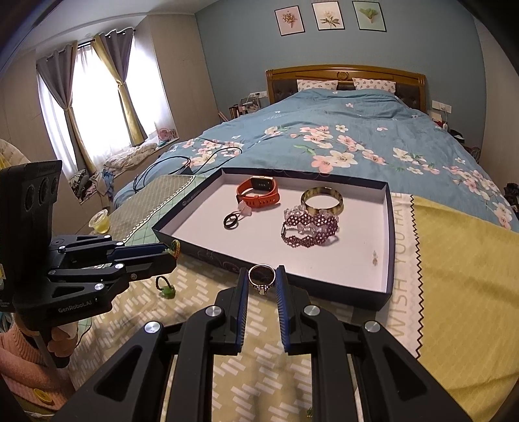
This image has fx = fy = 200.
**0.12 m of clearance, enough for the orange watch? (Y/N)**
Y.

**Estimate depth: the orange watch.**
0.320 m.

